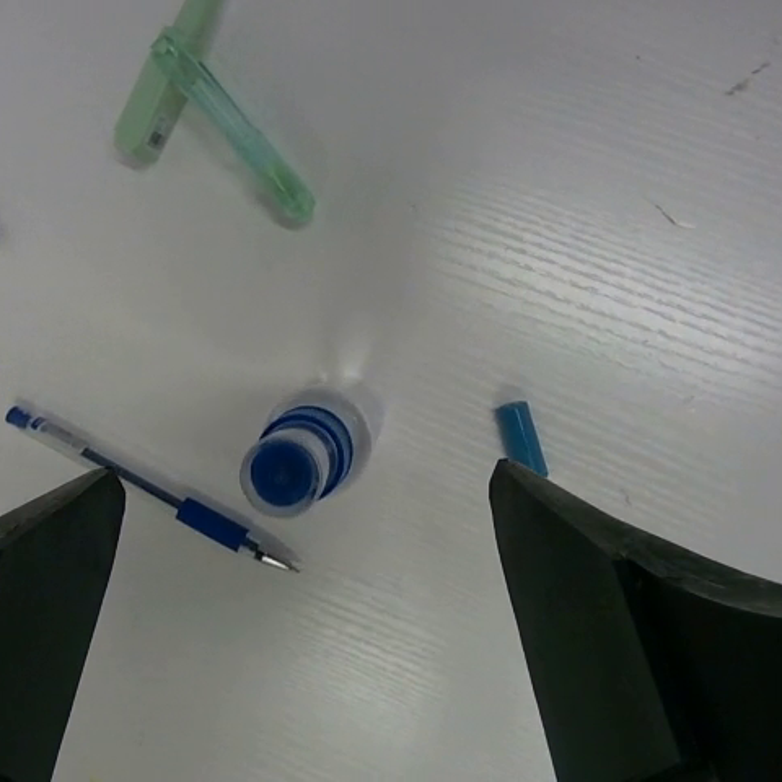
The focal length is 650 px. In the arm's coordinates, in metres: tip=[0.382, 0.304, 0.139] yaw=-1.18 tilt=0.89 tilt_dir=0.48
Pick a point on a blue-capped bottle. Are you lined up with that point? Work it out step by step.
Blue-capped bottle: pixel (311, 452)
Where the gripper would land if lowered straight down: (304, 479)
Gap right in the image ≈ 0.004 m
Gap up in the image ≈ 0.007 m
Image right, in the arm's axes = (cos(yaw), sin(yaw)) = (cos(-1.18), sin(-1.18)) = (0.381, -0.925)
Image up, in the arm's axes = (-sin(yaw), cos(yaw)) = (0.925, 0.381)
Move = gap right × image right + gap up × image up = 0.004 × (0.381, -0.925) + 0.007 × (0.925, 0.381) = (0.008, -0.001) m
Goal = tip + move = (0.382, 0.304) + (0.008, -0.001) = (0.390, 0.303) m
Distance to move = √(0.008² + (-0.001)²) = 0.008 m
Lined up (within 0.02 m)? 0.008 < 0.02, so yes
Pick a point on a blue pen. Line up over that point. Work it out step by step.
Blue pen: pixel (48, 430)
Where the gripper would land if lowered straight down: (304, 479)
Gap right in the image ≈ -0.125 m
Gap up in the image ≈ 0.007 m
Image right, in the arm's axes = (cos(yaw), sin(yaw)) = (cos(-1.18), sin(-1.18)) = (0.381, -0.925)
Image up, in the arm's axes = (-sin(yaw), cos(yaw)) = (0.925, 0.381)
Move = gap right × image right + gap up × image up = -0.125 × (0.381, -0.925) + 0.007 × (0.925, 0.381) = (-0.041, 0.118) m
Goal = tip + move = (0.382, 0.304) + (-0.041, 0.118) = (0.341, 0.422) m
Distance to move = √((-0.041)² + 0.118²) = 0.125 m
Lined up before moving (within 0.02 m)? 0.125 ≥ 0.02, so no
